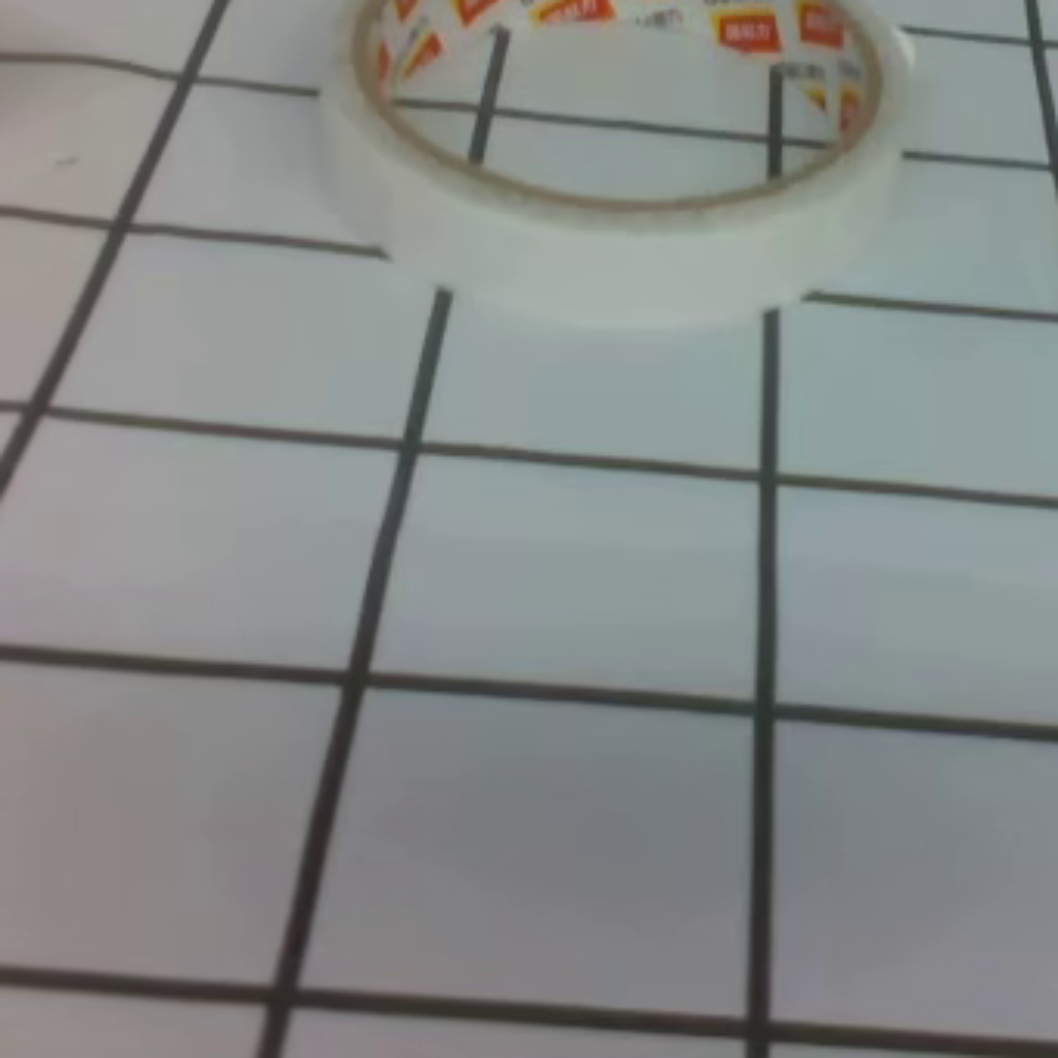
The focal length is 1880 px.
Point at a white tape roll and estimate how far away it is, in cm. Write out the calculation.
Position in the image: (578, 259)
Endpoints: (328, 84), (897, 156)
Size in the image = sqrt((897 - 328)**2 + (156 - 84)**2) = 574 px
Physical size ~ 8.4 cm
Depth = focal length * physical size / size in the image = 1880 * 8.4 / 574 = 27.5 cm
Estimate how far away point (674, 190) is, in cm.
29.1
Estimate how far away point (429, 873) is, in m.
0.196
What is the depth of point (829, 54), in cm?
30.8
